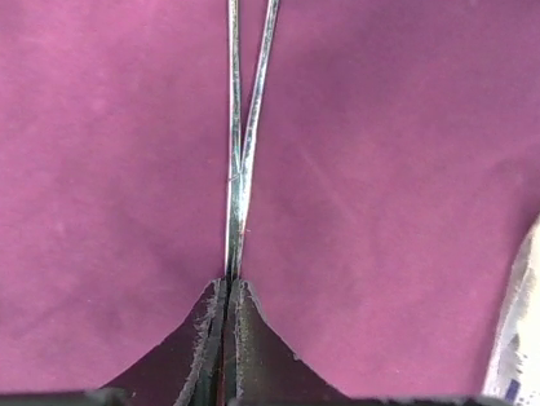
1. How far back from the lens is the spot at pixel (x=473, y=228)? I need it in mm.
Approximately 160 mm.
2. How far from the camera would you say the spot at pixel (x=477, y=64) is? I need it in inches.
The spot at pixel (x=477, y=64) sits about 5.7 in away.
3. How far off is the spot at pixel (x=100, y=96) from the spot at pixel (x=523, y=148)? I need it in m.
I'd say 0.125 m.
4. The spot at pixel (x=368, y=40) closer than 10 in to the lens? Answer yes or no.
Yes
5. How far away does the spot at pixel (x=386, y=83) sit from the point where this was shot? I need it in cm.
Maybe 14.1 cm.
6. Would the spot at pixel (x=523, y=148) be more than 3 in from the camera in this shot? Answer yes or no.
Yes
